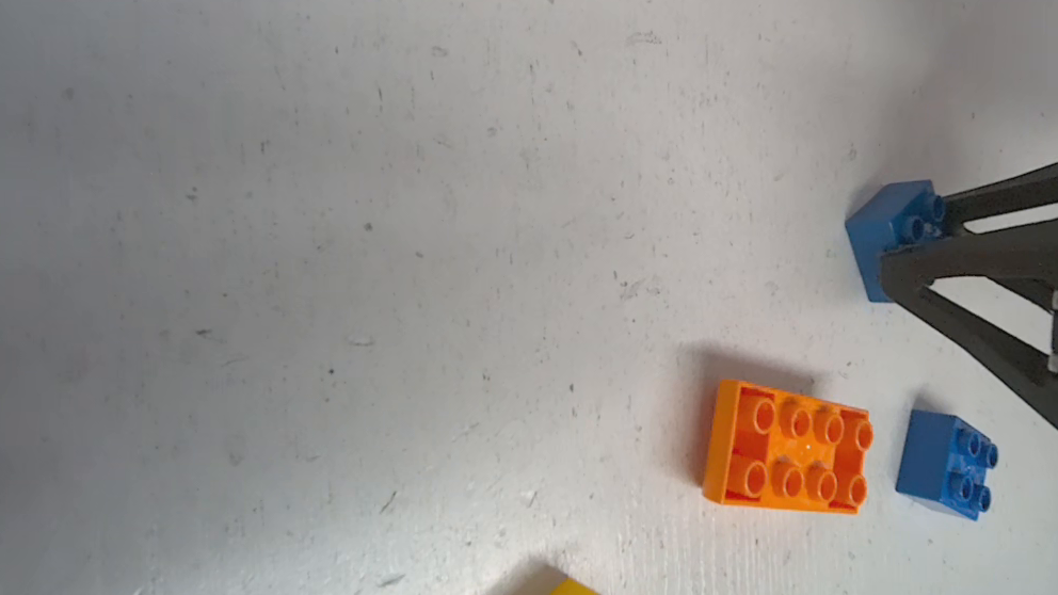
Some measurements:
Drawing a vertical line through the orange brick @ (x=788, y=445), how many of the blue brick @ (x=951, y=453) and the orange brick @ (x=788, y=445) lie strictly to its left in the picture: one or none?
none

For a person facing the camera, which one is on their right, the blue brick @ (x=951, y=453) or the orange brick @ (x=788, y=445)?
the orange brick

